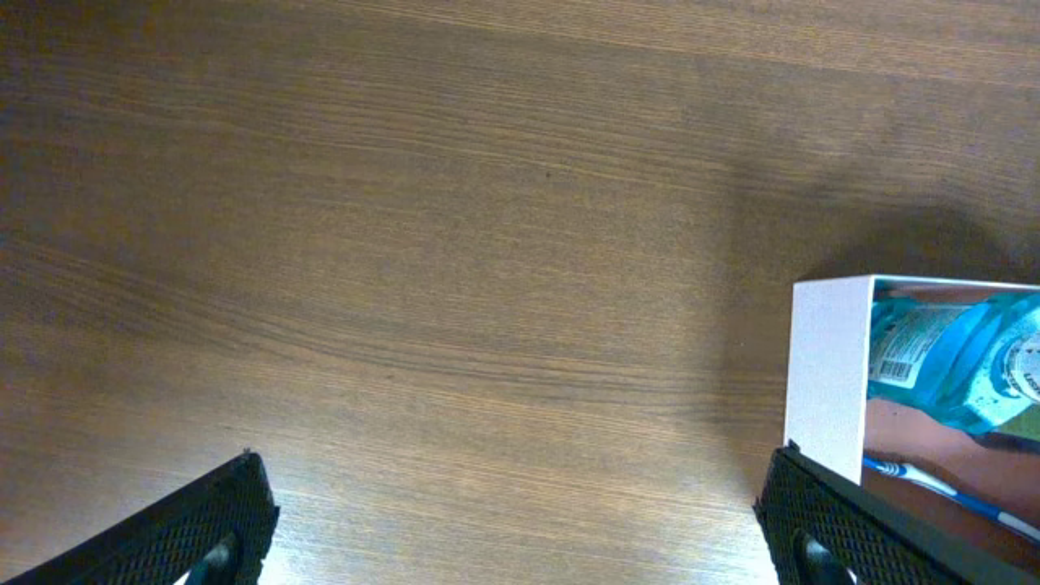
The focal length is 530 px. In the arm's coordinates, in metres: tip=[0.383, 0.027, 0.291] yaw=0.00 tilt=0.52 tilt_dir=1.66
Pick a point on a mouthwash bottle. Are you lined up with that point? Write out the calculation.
Mouthwash bottle: at (954, 351)
Where the gripper would land: (540, 363)
Gap right in the picture ≈ 0.218 m
Gap up in the picture ≈ 0.017 m
Picture right, in the arm's axes = (cos(yaw), sin(yaw)) = (cos(0.00), sin(0.00)) = (1.000, 0.000)
Picture up, in the arm's axes = (-sin(yaw), cos(yaw)) = (0.000, 1.000)
Move = gap right × picture right + gap up × picture up = 0.218 × (1.000, 0.000) + 0.017 × (0.000, 1.000) = (0.218, 0.017) m
New position = tip + move = (0.383, 0.027) + (0.218, 0.017) = (0.601, 0.044) m
Length of the move = √(0.218² + 0.017²) = 0.219 m
Lined up (within 0.02 m)? 0.219 ≥ 0.02, so no
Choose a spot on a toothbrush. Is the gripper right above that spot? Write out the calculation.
Toothbrush: at (897, 470)
Where the gripper would land: (540, 363)
Gap right in the picture ≈ 0.258 m
Gap up in the picture ≈ -0.073 m
Picture right, in the arm's axes = (cos(yaw), sin(yaw)) = (cos(0.00), sin(0.00)) = (1.000, 0.000)
Picture up, in the arm's axes = (-sin(yaw), cos(yaw)) = (0.000, 1.000)
Move = gap right × picture right + gap up × picture up = 0.258 × (1.000, 0.000) + (-0.073) × (0.000, 1.000) = (0.258, -0.073) m
New position = tip + move = (0.383, 0.027) + (0.258, -0.073) = (0.641, -0.046) m
Length of the move = √(0.258² + (-0.073)²) = 0.268 m
Lined up (within 0.02 m)? 0.268 ≥ 0.02, so no
